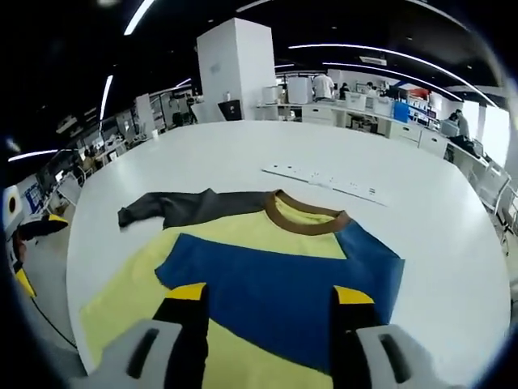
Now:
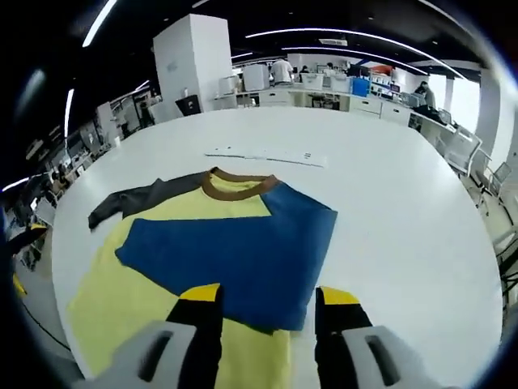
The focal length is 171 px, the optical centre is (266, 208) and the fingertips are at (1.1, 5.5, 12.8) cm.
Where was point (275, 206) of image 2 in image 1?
[350, 248]
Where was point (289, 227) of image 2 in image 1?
[364, 275]
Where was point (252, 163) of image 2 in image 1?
[314, 190]
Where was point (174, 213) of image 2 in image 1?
[232, 236]
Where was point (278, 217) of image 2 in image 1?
[353, 262]
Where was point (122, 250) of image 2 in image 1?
[162, 268]
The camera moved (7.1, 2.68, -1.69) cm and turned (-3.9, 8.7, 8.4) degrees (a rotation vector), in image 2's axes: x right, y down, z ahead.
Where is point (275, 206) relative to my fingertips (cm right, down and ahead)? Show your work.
Match in image 1: (350, 248)
Lens distortion: too large to triangulate
Estimated depth ≈ 23.6 cm
Right of the camera = (x − centre x) × depth ÷ focal length = (275 − 266) × 23.6 ÷ 171 = 1.2 cm
Down from the camera = (y − centre y) × depth ÷ focal length = (206 − 208) × 23.6 ÷ 171 = -0.3 cm
From the fingertips = (right, down, depth) − fingertips = (1.2, -0.3, 23.6) − (1.1, 5.5, 12.8) = (0.1, -5.8, 10.8) cm
Between the fingers? no
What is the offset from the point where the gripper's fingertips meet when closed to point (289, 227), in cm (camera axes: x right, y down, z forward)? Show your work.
Match in image 1: (364, 275)
Lens distortion: too large to triangulate
Estimated depth ≈ 20.5 cm
Right of the camera = (x − centre x) × depth ÷ focal length = (289 − 266) × 20.5 ÷ 171 = 2.8 cm
Down from the camera = (y − centre y) × depth ÷ focal length = (227 − 208) × 20.5 ÷ 171 = 2.3 cm
From the fingertips = (right, down, depth) − fingertips = (2.8, 2.3, 20.5) − (1.1, 5.5, 12.8) = (1.7, -3.2, 7.7) cm
Between the fingers? no
